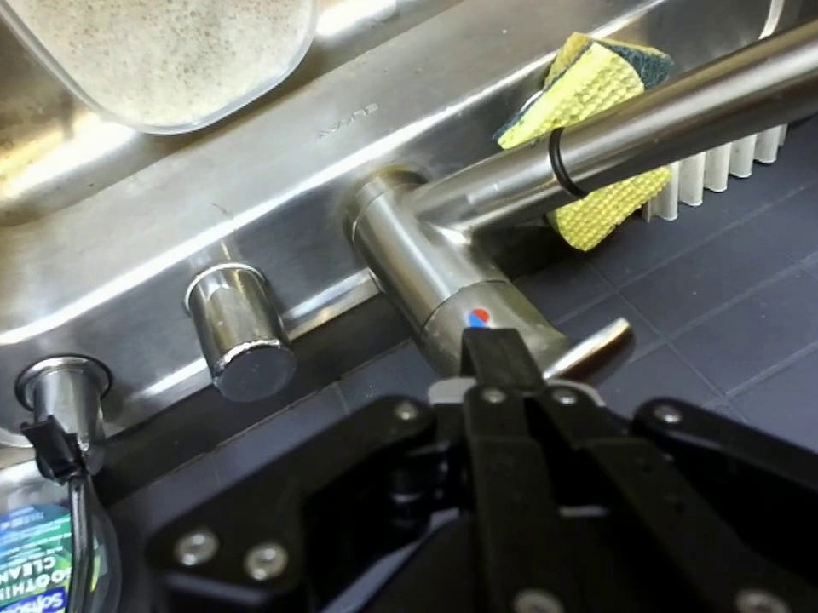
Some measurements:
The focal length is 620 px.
the metal cap at x=243, y=331 grasp width = 4.2 cm
the metal cap at x=243, y=331 long side = 7.7 cm
the sponge at x=578, y=94 to the metal cap at x=243, y=331 straight line = 20.1 cm
shallower of the metal cap at x=243, y=331 and the spout at x=724, y=105 = the spout
